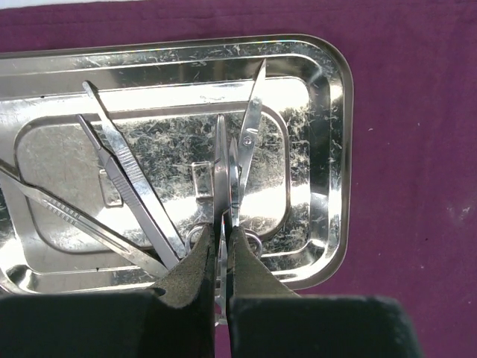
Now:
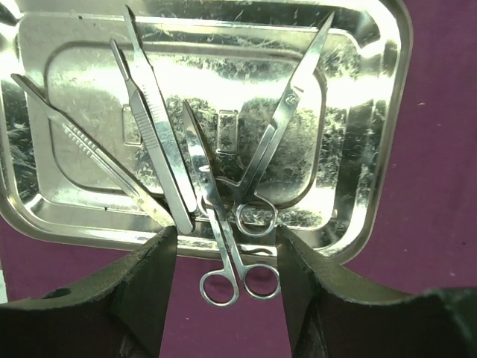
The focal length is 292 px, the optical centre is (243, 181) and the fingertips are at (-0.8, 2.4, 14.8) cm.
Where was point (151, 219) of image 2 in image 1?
[144, 271]
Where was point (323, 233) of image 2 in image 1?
[304, 253]
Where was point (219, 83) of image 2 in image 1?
[188, 138]
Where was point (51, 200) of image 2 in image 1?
[41, 271]
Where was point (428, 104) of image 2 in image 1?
[376, 129]
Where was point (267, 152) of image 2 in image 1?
[238, 190]
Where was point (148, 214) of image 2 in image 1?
[140, 267]
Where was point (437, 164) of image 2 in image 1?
[392, 177]
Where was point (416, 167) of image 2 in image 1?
[375, 182]
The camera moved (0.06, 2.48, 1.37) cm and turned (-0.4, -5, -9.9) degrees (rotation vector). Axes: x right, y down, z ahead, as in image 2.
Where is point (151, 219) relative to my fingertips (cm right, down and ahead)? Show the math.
Same point in image 1: (144, 271)
Lens distortion: small
With the camera's turn undone = (144, 271) rotated by (0.4, 5, 9.9) degrees = (158, 251)
Parallax in y = 251 − 219 = 32 px
Pixels from centre = 251 − 181 = 70 px
Depth = (focal length × move down − pixels from centre × move ahead) ÷ parallax = (292 × 2.48 − 70 × 1.37) ÷ 32 = (724.16 − 95.9) ÷ 32 = 628.26 ÷ 32 = 19.6 cm
Right of the camera = (x − centre x) × depth ÷ focal length = (151 − 243) × 19.6 ÷ 292 = -6.2 cm
Down from the camera = (y − centre y) × depth ÷ focal length = (219 − 181) × 19.6 ÷ 292 = 2.6 cm
From the fingertips = (right, down, depth) − fingertips = (-6.2, 2.6, 19.6) − (-0.8, 2.4, 14.8) = (-5.4, 0.2, 4.8) cm
Would closing now pinch that exact spot? no
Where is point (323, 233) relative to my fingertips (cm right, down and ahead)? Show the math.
Same point in image 1: (304, 253)
Lens distortion: small
With the camera's turn undone = (304, 253) rotated by (0.4, 5, 9.9) degrees = (317, 264)
Parallax in y = 264 − 233 = 31 px
Pixels from centre = 264 − 181 = 83 px
Depth = (focal length × move down − pixels from centre × move ahead) ÷ parallax = (292 × 2.48 − 83 × 1.37) ÷ 31 = (724.16 − 113.71) ÷ 31 = 610.45 ÷ 31 = 19.7 cm
Right of the camera = (x − centre x) × depth ÷ focal length = (323 − 243) × 19.7 ÷ 292 = 5.4 cm
Down from the camera = (y − centre y) × depth ÷ focal length = (233 − 181) × 19.7 ÷ 292 = 3.5 cm
From the fingertips = (right, down, depth) − fingertips = (5.4, 3.5, 19.7) − (-0.8, 2.4, 14.8) = (6.2, 1.1, 4.9) cm
Would closing now pinch that exact spot? no
